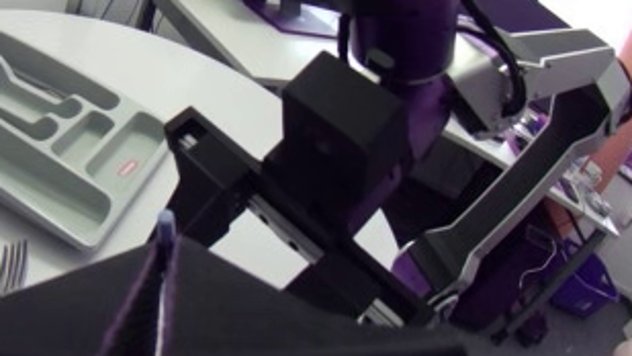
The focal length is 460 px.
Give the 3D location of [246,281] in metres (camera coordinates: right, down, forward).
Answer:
(-0.011, 0.017, 0.076)

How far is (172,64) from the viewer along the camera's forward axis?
846 millimetres

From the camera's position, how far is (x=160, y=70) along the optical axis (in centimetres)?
80.9

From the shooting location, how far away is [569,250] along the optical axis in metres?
1.818

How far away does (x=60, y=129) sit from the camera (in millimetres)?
535

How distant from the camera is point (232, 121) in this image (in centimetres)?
79.2

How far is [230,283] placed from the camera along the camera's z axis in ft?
0.241

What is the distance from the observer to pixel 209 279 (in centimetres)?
7.5

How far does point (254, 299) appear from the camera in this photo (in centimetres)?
6.5

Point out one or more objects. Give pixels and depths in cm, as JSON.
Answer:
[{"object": "grey drawer organizer", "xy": [25, 134], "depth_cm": 52.2}]

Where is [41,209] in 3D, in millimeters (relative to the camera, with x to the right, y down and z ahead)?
(-312, 43, 467)

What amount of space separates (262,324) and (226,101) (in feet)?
2.649
